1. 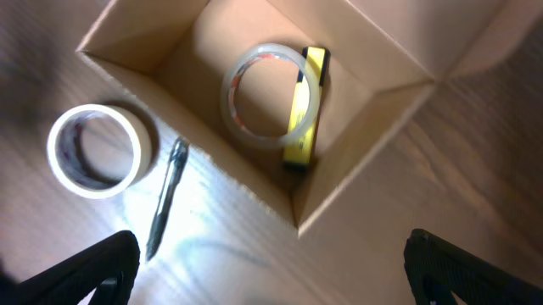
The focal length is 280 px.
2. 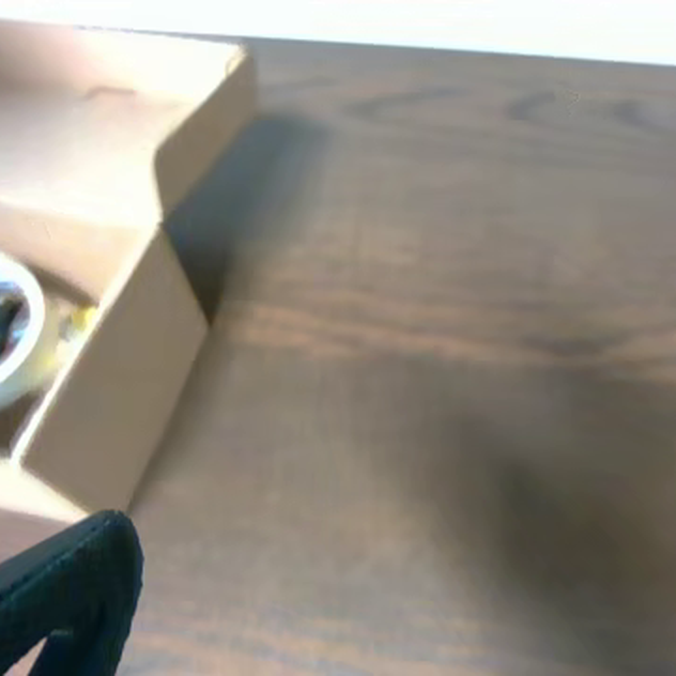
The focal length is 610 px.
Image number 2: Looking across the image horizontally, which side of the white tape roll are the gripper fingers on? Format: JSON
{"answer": "right"}
